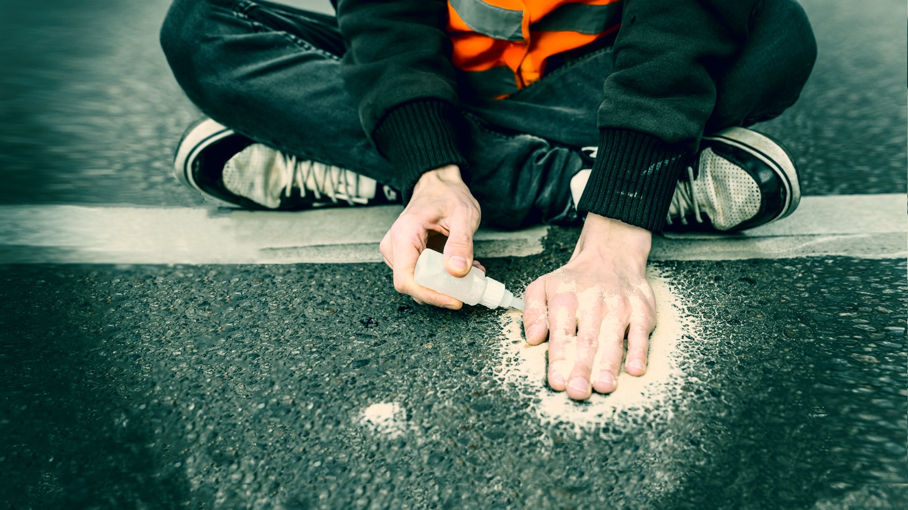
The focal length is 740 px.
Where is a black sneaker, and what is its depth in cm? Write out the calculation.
Position in the image: (264, 174)
Endpoints: (175, 156), (399, 201)
Apparent size = √((399 - 175)² + (201 - 156)²) = 228 px
Physical size ≈ 24.6 cm
Depth = focal length × physical size / apparent size = 740 × 24.6 / 228 = 79.8 cm
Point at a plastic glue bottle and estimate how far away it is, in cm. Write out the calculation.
Position in the image: (463, 285)
Endpoints: (416, 265), (524, 306)
Apparent size = √((524 - 416)² + (306 - 265)²) = 116 px
Physical size ≈ 9.2 cm
Depth = focal length × physical size / apparent size = 740 × 9.2 / 116 = 58.7 cm
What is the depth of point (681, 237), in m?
0.735
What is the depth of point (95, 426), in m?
0.536
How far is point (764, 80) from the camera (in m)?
0.683
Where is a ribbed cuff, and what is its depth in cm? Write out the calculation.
Position in the image: (633, 178)
Endpoints: (608, 217), (658, 139)
Apparent size = √((658 - 608)² + (217 - 139)²) = 93 px
Physical size ≈ 7.8 cm
Depth = focal length × physical size / apparent size = 740 × 7.8 / 93 = 62.1 cm
